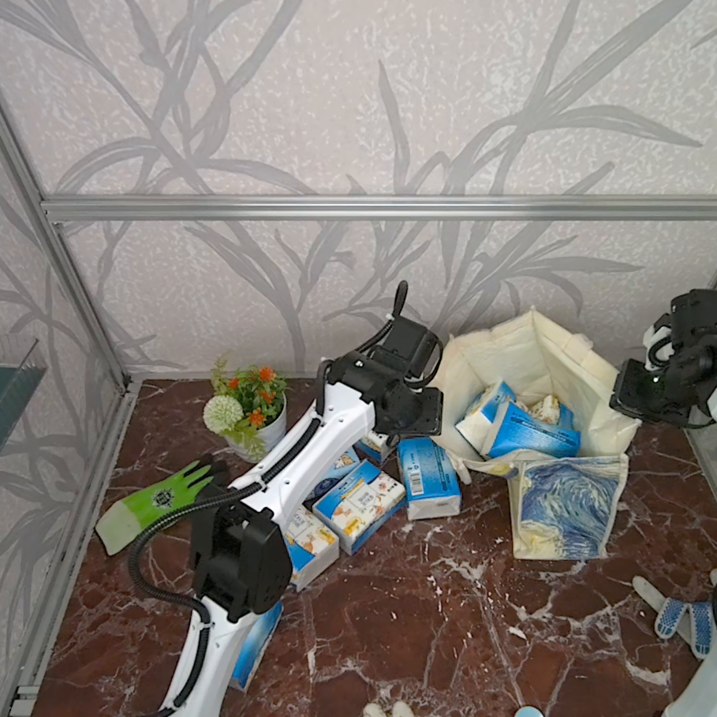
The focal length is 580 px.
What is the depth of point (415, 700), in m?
0.82
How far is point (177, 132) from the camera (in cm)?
89.0
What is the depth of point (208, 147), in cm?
90.6
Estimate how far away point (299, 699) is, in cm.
82.5
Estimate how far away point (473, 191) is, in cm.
96.7
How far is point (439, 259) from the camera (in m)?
1.07
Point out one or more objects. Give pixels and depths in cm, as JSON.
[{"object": "blue white upright tissue pack", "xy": [429, 476], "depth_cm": 97.4}]
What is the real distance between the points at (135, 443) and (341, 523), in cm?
47.4
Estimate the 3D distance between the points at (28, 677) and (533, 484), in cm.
81.1
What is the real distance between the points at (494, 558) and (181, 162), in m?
0.82
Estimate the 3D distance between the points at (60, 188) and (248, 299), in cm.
35.3
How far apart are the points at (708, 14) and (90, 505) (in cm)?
122.2
